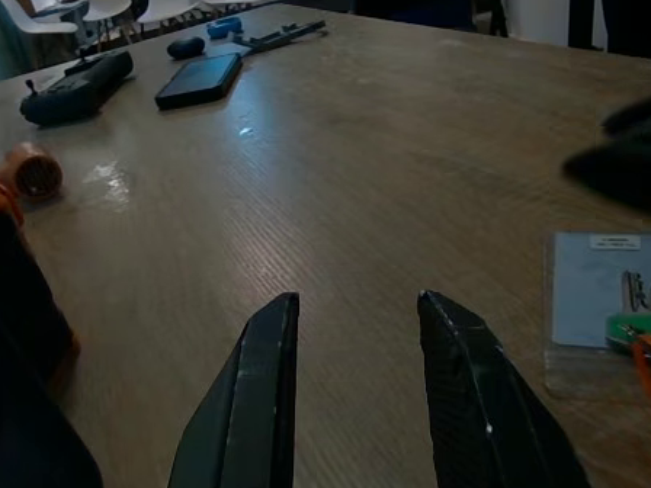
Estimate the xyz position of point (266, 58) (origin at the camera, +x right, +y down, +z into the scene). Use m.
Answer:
(-0.080, -0.254, 0.805)

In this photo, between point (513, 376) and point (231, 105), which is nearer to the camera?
point (513, 376)

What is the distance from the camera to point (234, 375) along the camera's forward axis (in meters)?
0.083

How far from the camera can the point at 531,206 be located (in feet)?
1.121

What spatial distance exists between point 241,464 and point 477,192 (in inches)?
12.66

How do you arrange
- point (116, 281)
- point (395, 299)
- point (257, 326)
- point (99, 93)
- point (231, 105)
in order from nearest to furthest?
point (257, 326) < point (395, 299) < point (116, 281) < point (231, 105) < point (99, 93)

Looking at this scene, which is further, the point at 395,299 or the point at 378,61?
the point at 378,61

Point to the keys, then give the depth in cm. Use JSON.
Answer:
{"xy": [644, 308], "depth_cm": 25.3}

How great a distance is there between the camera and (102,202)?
1.494ft

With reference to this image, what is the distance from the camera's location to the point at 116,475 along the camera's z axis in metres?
0.221

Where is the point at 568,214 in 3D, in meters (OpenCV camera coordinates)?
(0.135, -0.017, 0.327)

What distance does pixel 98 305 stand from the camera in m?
0.328

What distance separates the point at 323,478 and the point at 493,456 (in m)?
0.148

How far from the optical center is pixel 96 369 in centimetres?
27.8

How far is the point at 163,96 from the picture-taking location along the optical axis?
2.236 ft

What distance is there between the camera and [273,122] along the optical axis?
1.822 feet

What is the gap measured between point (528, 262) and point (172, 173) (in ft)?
0.994

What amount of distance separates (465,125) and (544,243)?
18.3cm
